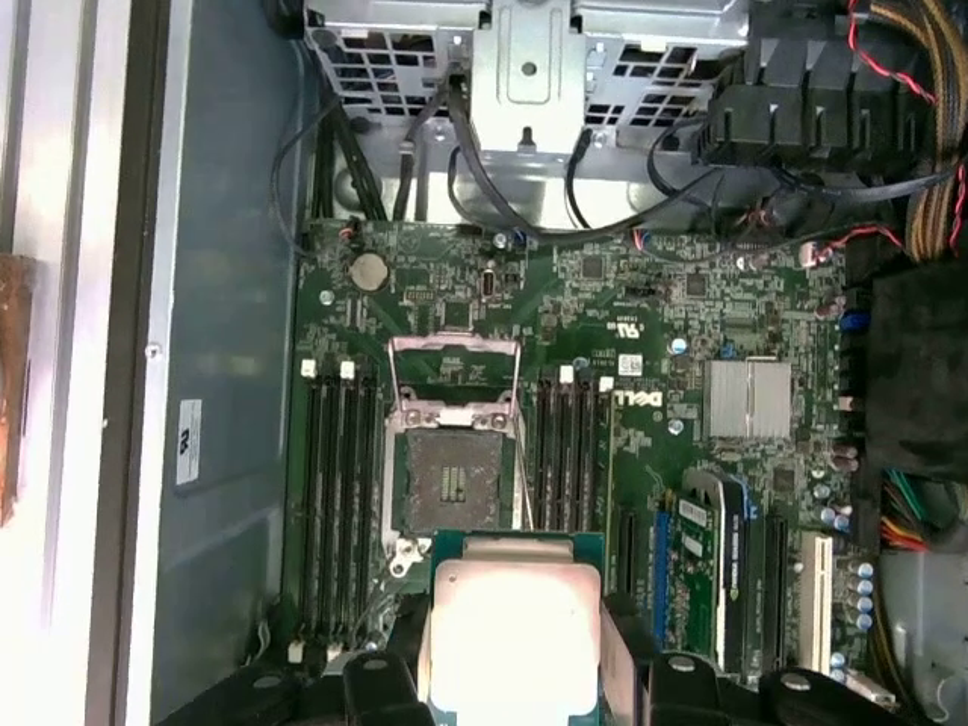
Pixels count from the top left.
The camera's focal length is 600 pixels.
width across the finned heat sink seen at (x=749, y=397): 0.045 m
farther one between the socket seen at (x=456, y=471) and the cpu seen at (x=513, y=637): The socket
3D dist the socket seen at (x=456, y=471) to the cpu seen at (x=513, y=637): 0.179 m
